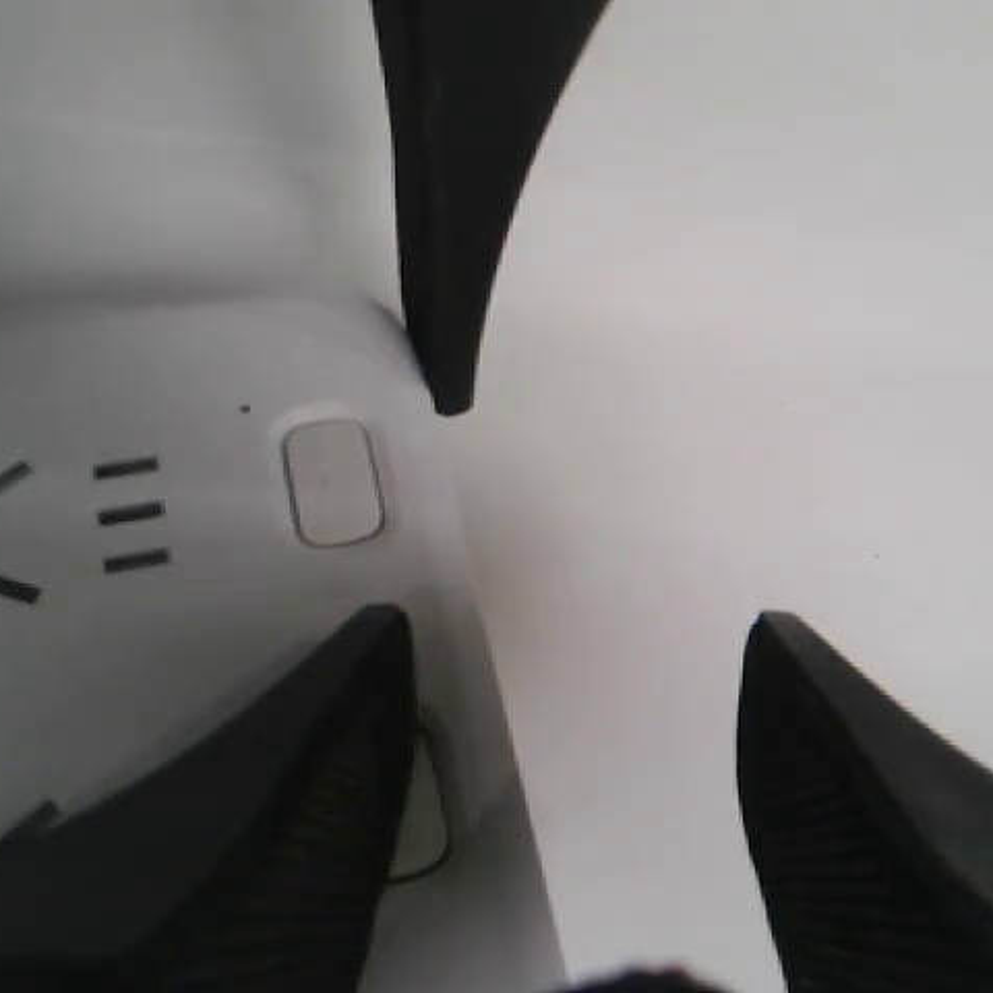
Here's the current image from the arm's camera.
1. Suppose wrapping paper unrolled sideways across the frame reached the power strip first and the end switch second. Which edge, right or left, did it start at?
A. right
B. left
B. left
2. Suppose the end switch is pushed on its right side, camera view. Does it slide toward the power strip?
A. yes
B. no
A. yes
